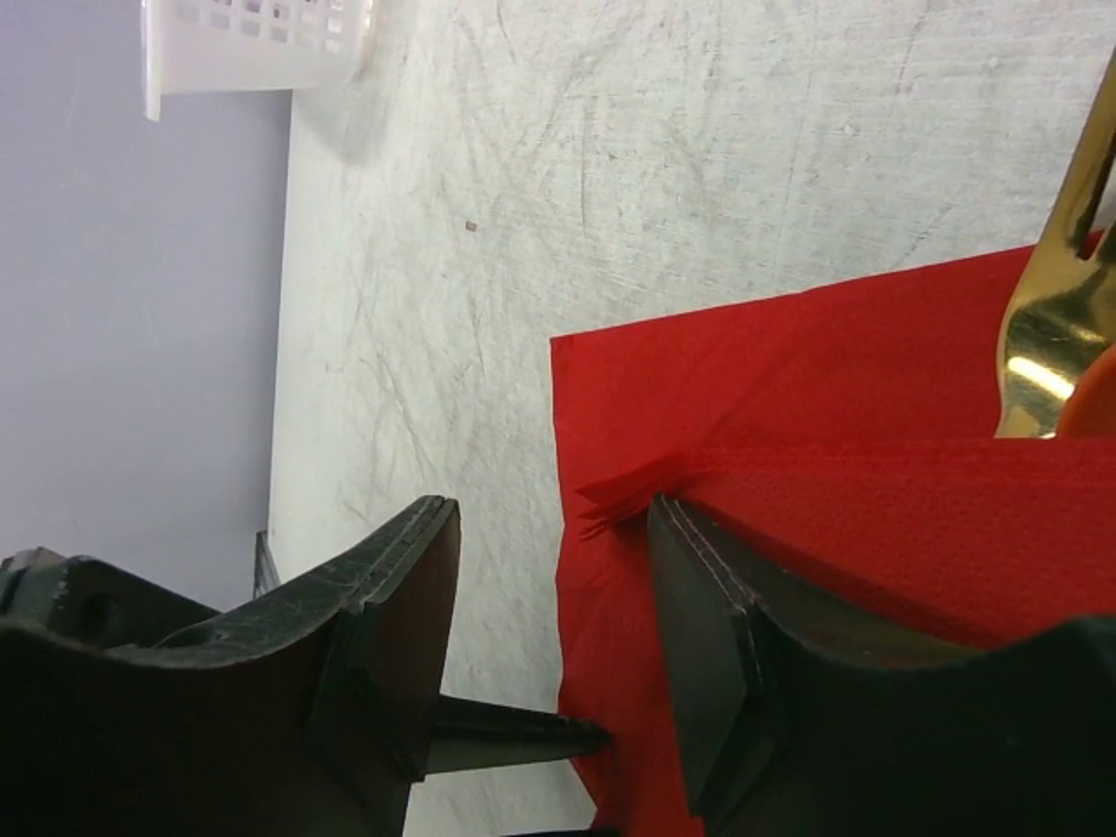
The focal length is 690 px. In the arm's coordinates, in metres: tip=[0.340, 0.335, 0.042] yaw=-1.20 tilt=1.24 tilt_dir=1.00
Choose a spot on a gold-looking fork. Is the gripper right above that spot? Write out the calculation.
Gold-looking fork: pixel (1059, 318)
Going straight down, the gripper lands at: (619, 497)
Error right in the picture ≈ 0.087 m
Error up in the picture ≈ 0.031 m
Picture right, in the arm's axes = (cos(yaw), sin(yaw)) = (cos(-1.20), sin(-1.20)) = (0.362, -0.932)
Picture up, in the arm's axes = (-sin(yaw), cos(yaw)) = (0.932, 0.362)
Move = error right × picture right + error up × picture up = 0.087 × (0.362, -0.932) + 0.031 × (0.932, 0.362) = (0.060, -0.070) m
Target = tip + move = (0.340, 0.335) + (0.060, -0.070) = (0.400, 0.265) m
Length of the move = √(0.060² + (-0.070)²) = 0.092 m
Lined up (within 0.02 m)? 0.092 ≥ 0.02, so no
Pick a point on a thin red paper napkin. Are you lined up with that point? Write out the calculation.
Thin red paper napkin: pixel (823, 419)
Going straight down, the gripper lands at: (619, 497)
Error right in the picture ≈ 0.049 m
Error up in the picture ≈ 0.018 m
Picture right, in the arm's axes = (cos(yaw), sin(yaw)) = (cos(-1.20), sin(-1.20)) = (0.362, -0.932)
Picture up, in the arm's axes = (-sin(yaw), cos(yaw)) = (0.932, 0.362)
Move = error right × picture right + error up × picture up = 0.049 × (0.362, -0.932) + 0.018 × (0.932, 0.362) = (0.035, -0.039) m
Target = tip + move = (0.340, 0.335) + (0.035, -0.039) = (0.375, 0.296) m
Length of the move = √(0.035² + (-0.039)²) = 0.052 m
Lined up (within 0.02 m)? 0.052 ≥ 0.02, so no
